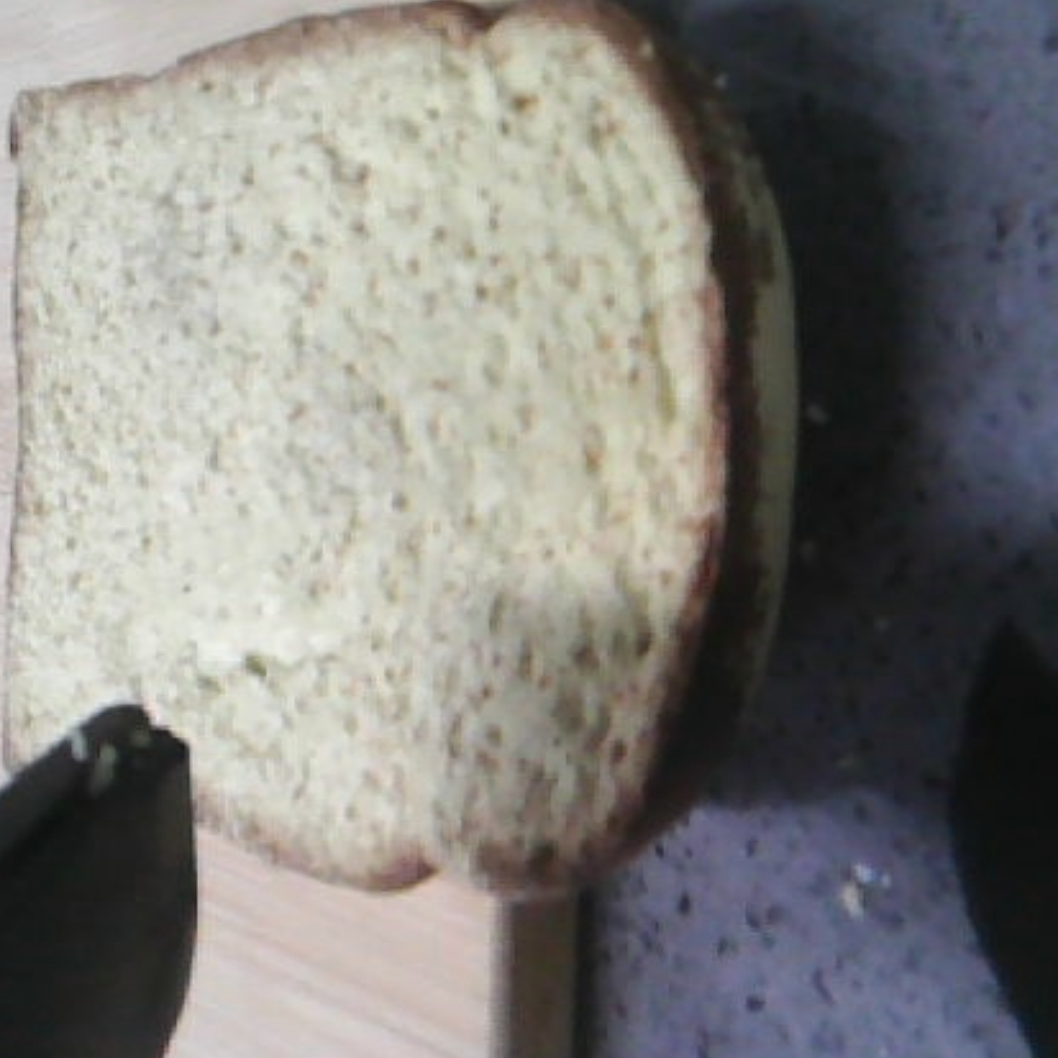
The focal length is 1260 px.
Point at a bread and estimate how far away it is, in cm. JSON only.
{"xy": [406, 357], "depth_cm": 15.9}
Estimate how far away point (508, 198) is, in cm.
14.9
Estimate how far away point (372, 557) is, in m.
0.16
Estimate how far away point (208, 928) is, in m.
0.21
